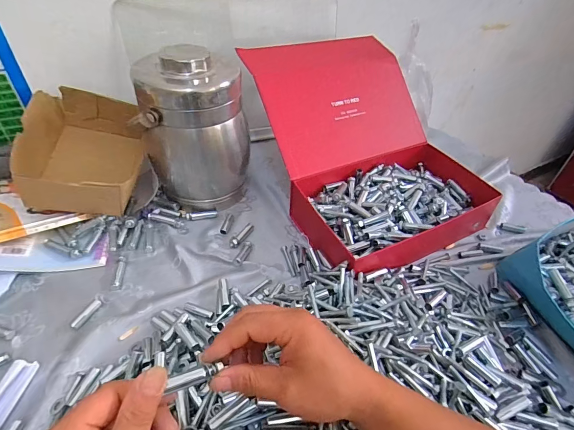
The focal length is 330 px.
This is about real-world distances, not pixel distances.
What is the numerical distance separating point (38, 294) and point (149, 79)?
1.052 feet

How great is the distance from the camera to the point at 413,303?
0.409 metres

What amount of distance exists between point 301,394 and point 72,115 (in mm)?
590

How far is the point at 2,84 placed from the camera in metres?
0.547

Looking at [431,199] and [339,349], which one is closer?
[339,349]

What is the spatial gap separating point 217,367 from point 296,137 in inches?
14.82

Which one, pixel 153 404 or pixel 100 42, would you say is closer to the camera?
pixel 153 404

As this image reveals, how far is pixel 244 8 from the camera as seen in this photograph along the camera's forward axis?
626 millimetres

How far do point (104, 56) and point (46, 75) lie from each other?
0.092 meters

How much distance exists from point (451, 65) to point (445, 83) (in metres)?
0.067

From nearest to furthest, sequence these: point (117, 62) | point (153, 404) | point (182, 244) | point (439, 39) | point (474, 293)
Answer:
point (153, 404) < point (474, 293) < point (182, 244) < point (117, 62) < point (439, 39)

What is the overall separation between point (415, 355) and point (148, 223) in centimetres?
43.1

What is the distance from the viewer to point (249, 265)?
1.643ft

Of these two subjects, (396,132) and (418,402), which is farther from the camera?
(396,132)

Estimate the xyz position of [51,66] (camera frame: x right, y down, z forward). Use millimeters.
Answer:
(-371, -236, 559)

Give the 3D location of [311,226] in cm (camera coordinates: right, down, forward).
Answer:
(3.9, 1.9, 51.8)

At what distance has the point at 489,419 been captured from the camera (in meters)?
0.332

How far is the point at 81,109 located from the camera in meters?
0.591

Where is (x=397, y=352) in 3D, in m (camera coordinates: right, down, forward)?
(0.122, 0.151, 0.361)

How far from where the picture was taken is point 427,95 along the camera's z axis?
0.703 m

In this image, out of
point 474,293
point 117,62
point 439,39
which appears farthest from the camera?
point 439,39

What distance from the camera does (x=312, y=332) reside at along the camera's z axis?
265 mm

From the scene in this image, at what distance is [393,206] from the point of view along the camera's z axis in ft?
1.676
